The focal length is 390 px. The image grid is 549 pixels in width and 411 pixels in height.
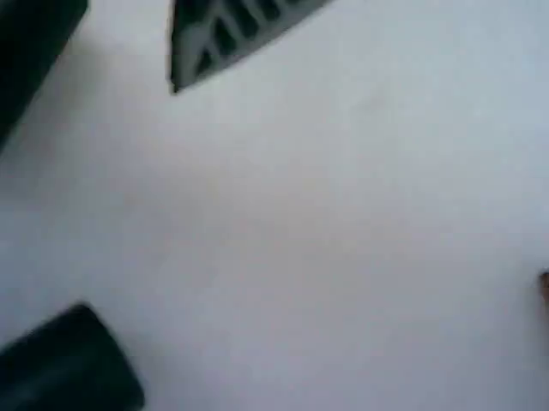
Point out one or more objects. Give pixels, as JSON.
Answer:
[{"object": "short black cylindrical sleeve", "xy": [69, 364]}]

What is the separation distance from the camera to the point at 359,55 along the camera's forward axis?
15.8cm

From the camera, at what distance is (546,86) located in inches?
5.89

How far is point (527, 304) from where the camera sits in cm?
16.8

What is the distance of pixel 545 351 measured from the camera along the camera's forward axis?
0.170m

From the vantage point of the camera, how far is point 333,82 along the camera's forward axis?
16.2 cm

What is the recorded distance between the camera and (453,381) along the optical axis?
0.590ft

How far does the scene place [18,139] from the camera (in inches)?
7.53
